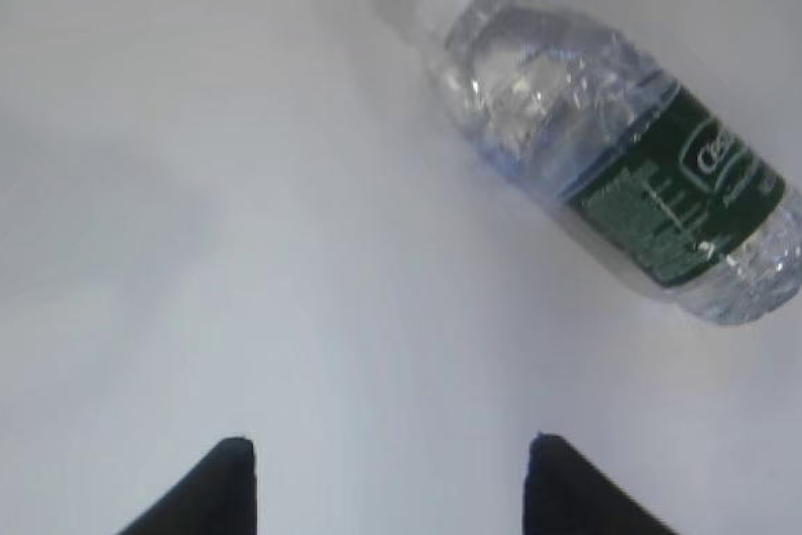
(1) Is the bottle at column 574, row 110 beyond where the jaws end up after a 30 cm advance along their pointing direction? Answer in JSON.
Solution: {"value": false}
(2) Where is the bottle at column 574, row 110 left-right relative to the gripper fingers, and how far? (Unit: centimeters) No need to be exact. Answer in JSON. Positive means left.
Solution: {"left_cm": -7}
